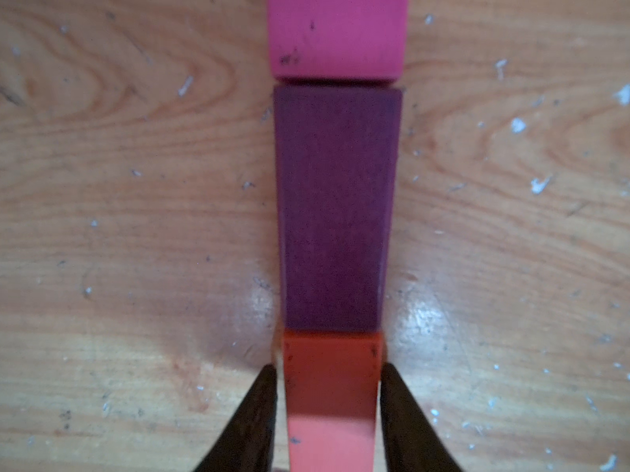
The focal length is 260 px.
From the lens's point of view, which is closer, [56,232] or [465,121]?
[465,121]

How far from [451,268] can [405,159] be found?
0.119ft

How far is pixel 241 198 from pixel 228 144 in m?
0.01

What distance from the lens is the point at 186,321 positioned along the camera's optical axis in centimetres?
9.7

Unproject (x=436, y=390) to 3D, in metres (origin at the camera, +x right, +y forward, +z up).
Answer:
(0.046, 0.099, -0.055)

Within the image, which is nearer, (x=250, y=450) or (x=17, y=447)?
(x=250, y=450)

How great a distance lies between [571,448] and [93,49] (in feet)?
0.68

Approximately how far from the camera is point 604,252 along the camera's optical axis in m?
0.08

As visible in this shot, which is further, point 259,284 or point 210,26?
point 259,284

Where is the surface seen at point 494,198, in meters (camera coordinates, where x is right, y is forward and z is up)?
(0.053, 0.075, 0.010)

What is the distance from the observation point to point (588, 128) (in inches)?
2.66

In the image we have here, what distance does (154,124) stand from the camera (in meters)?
0.08

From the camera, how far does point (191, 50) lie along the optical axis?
0.07 meters

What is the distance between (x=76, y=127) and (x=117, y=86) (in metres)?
0.02

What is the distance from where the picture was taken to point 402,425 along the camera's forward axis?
2.70 inches

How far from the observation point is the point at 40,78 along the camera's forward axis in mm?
75

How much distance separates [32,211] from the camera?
3.47 inches

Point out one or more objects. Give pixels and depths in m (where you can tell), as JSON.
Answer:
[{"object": "red block", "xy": [329, 392], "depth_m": 0.081}, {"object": "purple block", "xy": [336, 205]}, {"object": "magenta block", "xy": [336, 36], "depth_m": 0.054}]
